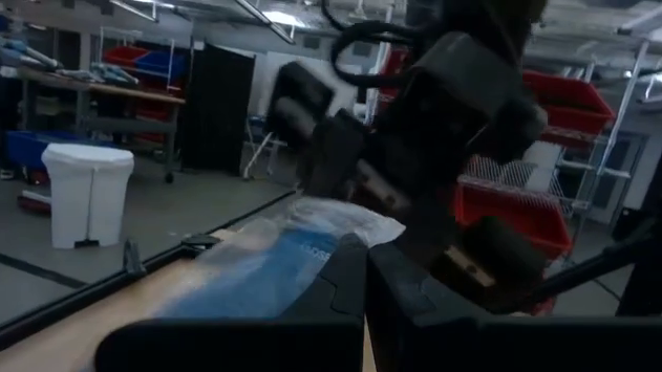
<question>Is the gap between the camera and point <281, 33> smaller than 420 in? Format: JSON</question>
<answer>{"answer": true}</answer>
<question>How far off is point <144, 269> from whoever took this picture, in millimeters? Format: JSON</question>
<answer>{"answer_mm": 525}</answer>
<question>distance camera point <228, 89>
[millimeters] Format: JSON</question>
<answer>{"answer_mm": 4442}</answer>
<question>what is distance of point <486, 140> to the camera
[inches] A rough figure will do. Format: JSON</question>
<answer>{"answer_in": 7}</answer>
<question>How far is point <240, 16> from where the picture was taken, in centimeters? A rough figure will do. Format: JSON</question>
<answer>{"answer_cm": 513}</answer>
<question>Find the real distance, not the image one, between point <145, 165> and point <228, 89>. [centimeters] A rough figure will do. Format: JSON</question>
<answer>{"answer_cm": 145}</answer>
